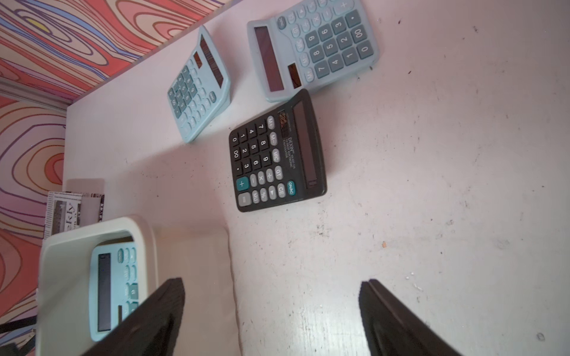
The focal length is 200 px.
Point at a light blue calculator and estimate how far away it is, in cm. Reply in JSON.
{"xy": [315, 43], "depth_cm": 25.9}
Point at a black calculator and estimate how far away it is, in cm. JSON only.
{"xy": [276, 150], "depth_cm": 25.8}
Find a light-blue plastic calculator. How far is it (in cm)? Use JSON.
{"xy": [113, 281], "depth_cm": 28.3}
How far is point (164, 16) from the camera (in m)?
0.403
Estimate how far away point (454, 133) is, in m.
0.204
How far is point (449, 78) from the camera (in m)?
0.211
